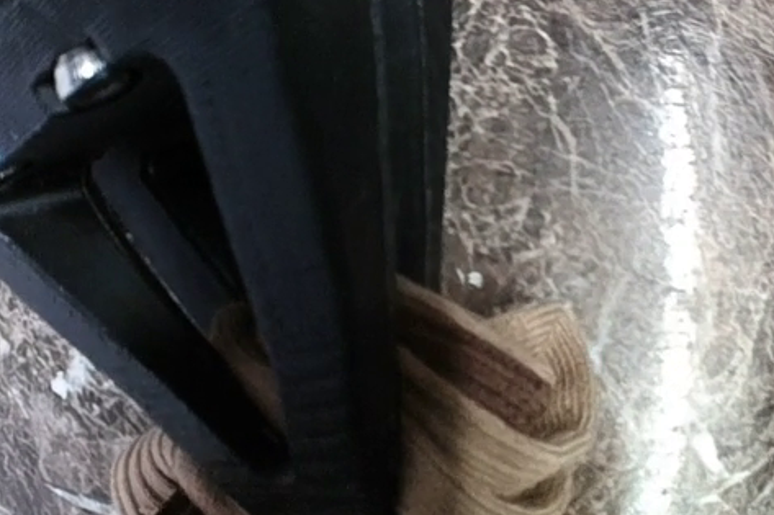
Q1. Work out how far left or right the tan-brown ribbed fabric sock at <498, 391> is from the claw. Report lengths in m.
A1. 0.016 m to the right

